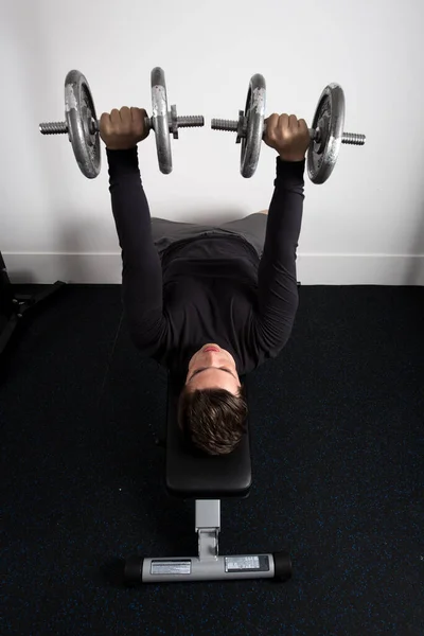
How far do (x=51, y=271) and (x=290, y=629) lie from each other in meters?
1.64

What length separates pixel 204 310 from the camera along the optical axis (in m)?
1.21

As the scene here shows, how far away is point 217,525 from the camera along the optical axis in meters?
1.18

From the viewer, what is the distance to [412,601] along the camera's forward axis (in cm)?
119

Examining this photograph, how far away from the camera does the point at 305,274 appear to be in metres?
2.13

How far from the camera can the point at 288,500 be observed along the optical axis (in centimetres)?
140

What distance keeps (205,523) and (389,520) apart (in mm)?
552

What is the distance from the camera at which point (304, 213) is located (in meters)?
1.95

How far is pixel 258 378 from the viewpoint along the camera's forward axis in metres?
1.74

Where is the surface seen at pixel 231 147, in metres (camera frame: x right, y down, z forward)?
(0.07, -0.63, 1.77)

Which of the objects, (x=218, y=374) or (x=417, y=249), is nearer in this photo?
(x=218, y=374)

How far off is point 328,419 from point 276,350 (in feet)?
1.73

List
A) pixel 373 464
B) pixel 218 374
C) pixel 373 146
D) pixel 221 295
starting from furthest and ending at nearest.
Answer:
pixel 373 146 → pixel 373 464 → pixel 221 295 → pixel 218 374

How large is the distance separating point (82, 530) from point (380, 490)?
87 centimetres

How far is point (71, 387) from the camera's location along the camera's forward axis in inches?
67.3

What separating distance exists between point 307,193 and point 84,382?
1116 millimetres

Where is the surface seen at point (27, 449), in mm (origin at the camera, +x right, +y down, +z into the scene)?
(-585, 417, 1516)

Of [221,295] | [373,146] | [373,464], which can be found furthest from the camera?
[373,146]

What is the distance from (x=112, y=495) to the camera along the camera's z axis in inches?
55.4

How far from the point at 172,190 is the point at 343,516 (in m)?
1.30

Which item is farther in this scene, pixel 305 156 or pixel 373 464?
pixel 373 464

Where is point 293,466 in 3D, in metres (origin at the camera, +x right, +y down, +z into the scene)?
(0.25, 0.46, 1.47)
